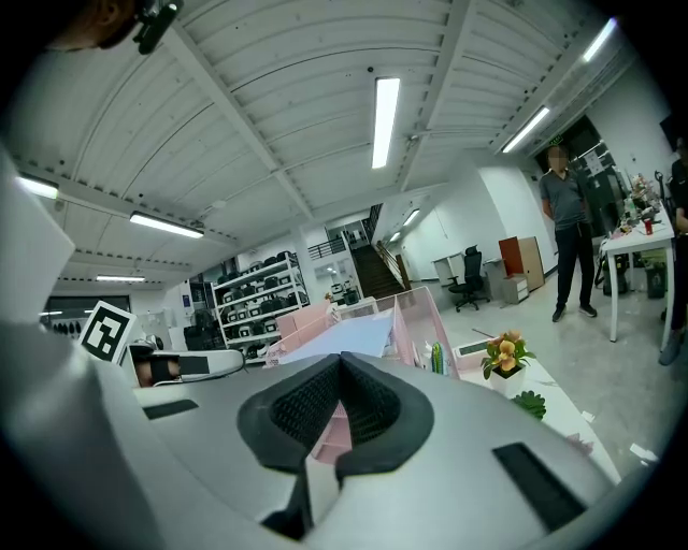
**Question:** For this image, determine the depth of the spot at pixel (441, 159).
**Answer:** Around 2.541 metres.

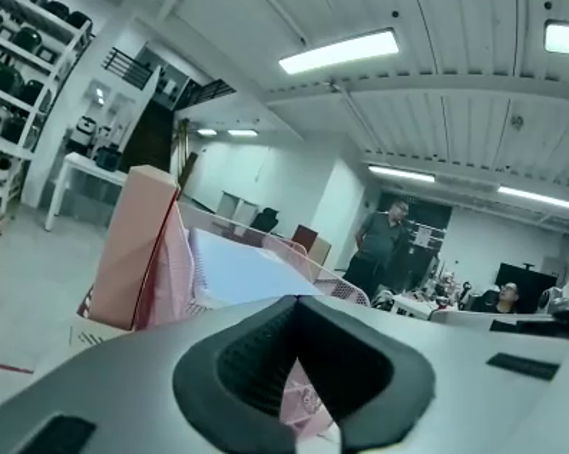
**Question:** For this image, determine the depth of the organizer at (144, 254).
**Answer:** Around 0.245 metres.

